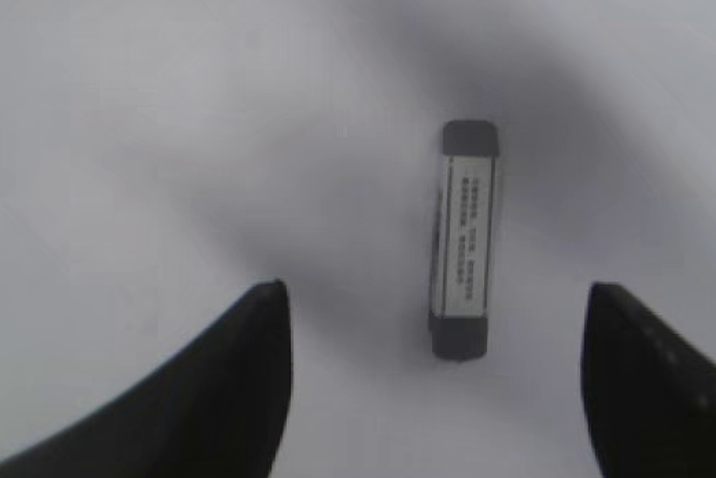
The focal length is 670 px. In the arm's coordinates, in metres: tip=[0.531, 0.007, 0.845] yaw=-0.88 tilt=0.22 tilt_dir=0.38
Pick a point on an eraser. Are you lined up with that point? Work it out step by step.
Eraser: pixel (471, 149)
Going straight down, the gripper lands at: (412, 224)
Error right in the image ≈ 0.016 m
Error up in the image ≈ 0.022 m
Image right, in the arm's axes = (cos(yaw), sin(yaw)) = (cos(-0.88), sin(-0.88)) = (0.637, -0.771)
Image up, in the arm's axes = (-sin(yaw), cos(yaw)) = (0.771, 0.637)
Move = error right × image right + error up × image up = 0.016 × (0.637, -0.771) + 0.022 × (0.771, 0.637) = (0.027, 0.002) m
Target = tip + move = (0.531, 0.007) + (0.027, 0.002) = (0.558, 0.009) m
Distance to move = √(0.027² + 0.002²) = 0.027 m
Lined up (within 0.02 m)? 0.027 ≥ 0.02, so no
